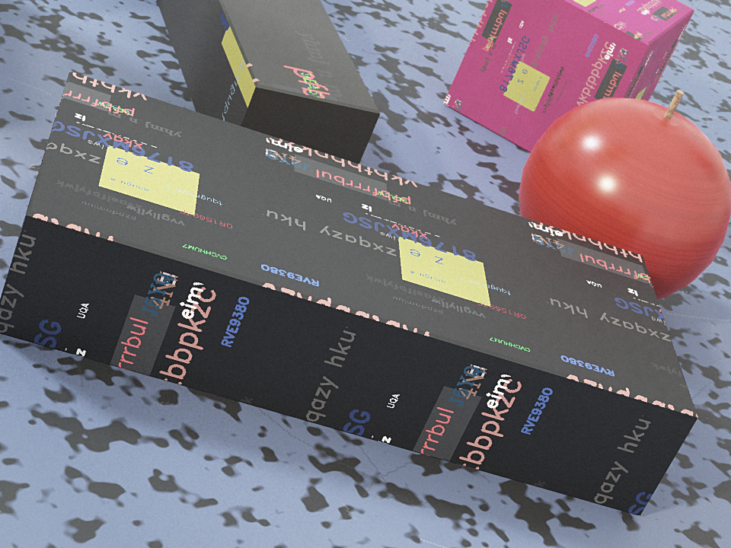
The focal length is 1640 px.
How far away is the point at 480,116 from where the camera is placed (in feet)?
2.198

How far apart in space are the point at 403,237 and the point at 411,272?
0.019 meters

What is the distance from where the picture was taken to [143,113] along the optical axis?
1.590ft

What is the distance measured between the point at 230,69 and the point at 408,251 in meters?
0.121

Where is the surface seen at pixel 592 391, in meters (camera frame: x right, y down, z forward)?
(0.062, 0.032, 0.450)

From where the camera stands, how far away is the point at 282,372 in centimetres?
44.4

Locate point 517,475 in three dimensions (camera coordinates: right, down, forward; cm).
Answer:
(4.3, 5.7, 46.5)

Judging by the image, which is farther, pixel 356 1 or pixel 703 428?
pixel 356 1

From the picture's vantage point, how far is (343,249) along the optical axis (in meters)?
0.460

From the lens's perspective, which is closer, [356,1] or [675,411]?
[675,411]

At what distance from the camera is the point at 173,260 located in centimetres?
42.5

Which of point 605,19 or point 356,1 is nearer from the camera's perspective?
point 605,19

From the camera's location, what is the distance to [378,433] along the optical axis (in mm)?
456

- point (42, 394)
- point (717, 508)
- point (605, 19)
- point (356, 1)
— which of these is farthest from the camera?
point (356, 1)

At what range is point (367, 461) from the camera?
1.471ft

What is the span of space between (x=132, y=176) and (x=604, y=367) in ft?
0.463

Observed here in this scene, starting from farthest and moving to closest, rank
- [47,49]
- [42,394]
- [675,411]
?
[47,49] > [675,411] > [42,394]

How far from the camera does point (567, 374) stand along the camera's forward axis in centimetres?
44.8

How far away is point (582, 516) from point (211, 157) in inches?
5.83

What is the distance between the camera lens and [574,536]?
45.5 centimetres

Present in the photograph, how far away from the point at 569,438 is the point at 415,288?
60 millimetres

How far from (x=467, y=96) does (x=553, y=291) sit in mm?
200

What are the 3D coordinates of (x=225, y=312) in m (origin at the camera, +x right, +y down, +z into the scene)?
(-0.037, 0.010, 0.433)
